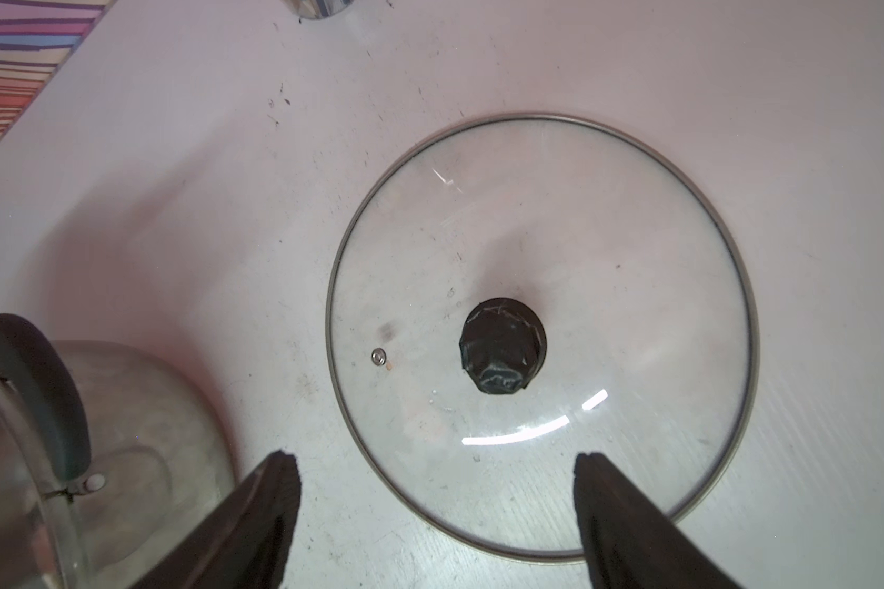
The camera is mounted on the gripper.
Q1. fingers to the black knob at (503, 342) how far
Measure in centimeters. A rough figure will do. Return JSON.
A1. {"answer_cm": 8}

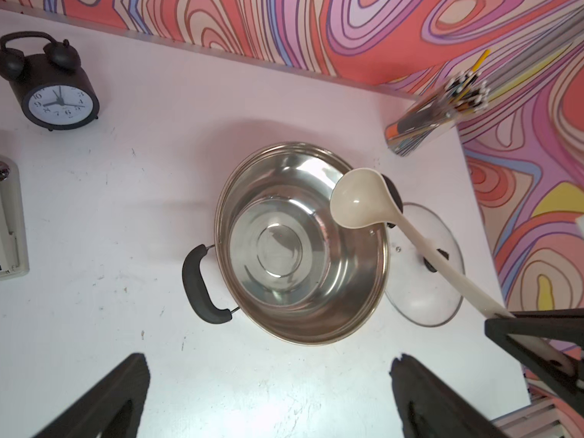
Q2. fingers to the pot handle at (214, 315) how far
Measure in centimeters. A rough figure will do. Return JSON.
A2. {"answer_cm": 19}

